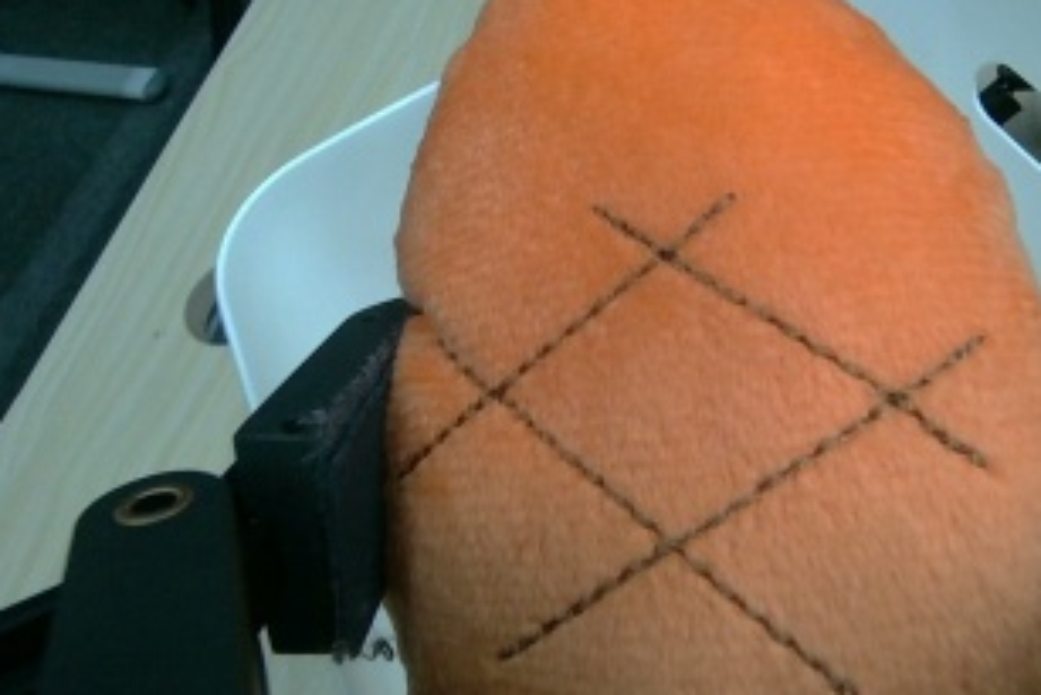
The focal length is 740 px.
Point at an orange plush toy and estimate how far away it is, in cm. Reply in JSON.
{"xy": [740, 459], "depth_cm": 6.0}
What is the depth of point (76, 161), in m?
1.27
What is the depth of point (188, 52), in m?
1.38
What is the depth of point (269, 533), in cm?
6.6
